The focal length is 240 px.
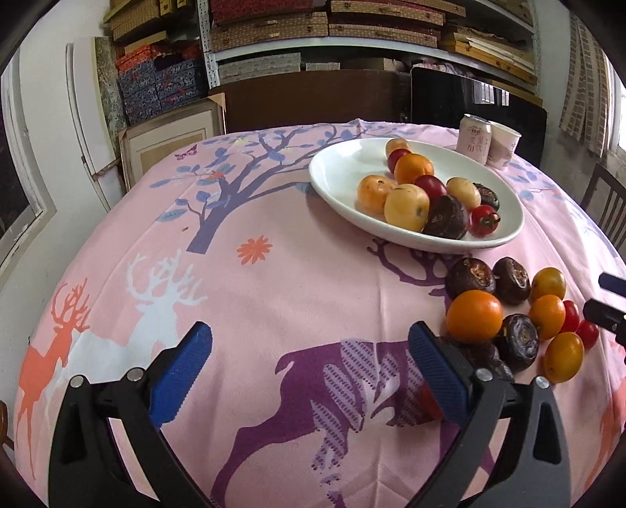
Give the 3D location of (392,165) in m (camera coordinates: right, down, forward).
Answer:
(0.102, -0.114, 0.270)

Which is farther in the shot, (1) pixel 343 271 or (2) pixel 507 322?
(1) pixel 343 271

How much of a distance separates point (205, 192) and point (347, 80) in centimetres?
94.8

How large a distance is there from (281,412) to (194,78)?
1.363m

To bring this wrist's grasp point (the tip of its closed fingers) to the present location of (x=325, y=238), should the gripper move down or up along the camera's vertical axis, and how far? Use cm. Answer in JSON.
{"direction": "up", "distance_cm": 5.1}

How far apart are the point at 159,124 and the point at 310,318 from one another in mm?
1260

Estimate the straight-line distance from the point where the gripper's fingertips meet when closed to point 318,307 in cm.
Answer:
3.2

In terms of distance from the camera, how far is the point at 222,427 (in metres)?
0.105

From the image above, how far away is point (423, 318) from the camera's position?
0.485 ft

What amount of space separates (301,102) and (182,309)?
3.478ft

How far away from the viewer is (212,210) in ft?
0.865

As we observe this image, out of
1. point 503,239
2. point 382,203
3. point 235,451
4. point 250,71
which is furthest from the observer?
point 250,71

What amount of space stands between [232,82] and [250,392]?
3.918 ft

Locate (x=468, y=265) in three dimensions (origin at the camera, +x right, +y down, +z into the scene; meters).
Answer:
(0.118, 0.006, 0.151)

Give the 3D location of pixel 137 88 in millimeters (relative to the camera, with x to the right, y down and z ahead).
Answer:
(-958, -939, 819)

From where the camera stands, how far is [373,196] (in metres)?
0.205

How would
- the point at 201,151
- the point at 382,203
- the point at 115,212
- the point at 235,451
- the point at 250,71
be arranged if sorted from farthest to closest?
the point at 250,71
the point at 201,151
the point at 115,212
the point at 382,203
the point at 235,451

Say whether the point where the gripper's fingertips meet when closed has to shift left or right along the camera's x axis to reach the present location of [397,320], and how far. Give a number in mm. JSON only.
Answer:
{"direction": "right", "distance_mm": 59}

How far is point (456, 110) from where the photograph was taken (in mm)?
813

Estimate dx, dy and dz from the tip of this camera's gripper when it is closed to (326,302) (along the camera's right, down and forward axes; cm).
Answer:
(1.2, -0.3, 3.4)

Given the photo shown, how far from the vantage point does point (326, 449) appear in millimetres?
96

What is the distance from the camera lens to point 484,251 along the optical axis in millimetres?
187

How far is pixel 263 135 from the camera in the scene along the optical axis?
46.1 centimetres

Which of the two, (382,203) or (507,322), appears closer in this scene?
(507,322)

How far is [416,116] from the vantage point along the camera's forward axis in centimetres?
87.0

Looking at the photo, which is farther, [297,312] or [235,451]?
[297,312]

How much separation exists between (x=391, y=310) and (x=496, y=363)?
81 millimetres
